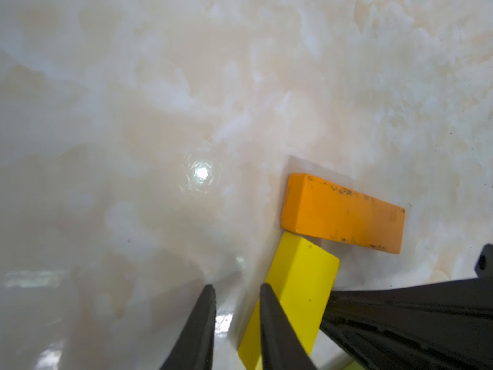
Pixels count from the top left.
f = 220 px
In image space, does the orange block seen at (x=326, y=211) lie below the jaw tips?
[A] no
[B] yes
A

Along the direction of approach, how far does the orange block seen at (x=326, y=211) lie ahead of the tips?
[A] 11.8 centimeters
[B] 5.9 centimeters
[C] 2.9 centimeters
C

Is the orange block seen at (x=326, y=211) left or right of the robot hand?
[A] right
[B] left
A

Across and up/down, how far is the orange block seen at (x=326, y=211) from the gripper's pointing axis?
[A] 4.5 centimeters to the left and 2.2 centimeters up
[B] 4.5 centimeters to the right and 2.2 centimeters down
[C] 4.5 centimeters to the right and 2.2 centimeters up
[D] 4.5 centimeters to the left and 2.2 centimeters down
C

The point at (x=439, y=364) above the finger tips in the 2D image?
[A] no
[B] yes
A

